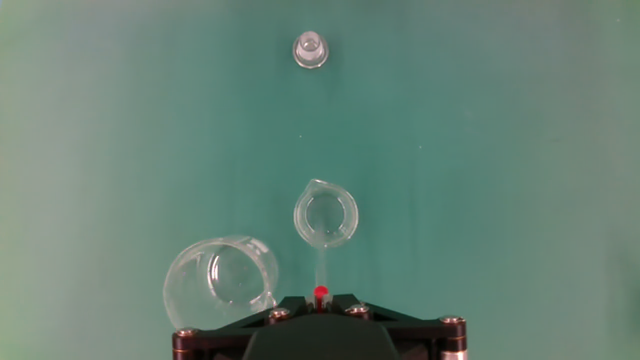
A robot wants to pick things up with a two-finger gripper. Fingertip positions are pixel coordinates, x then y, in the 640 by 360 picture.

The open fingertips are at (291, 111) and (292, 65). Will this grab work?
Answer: No

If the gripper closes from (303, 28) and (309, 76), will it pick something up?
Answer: Yes

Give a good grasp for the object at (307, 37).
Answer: [[310, 28], [310, 74]]

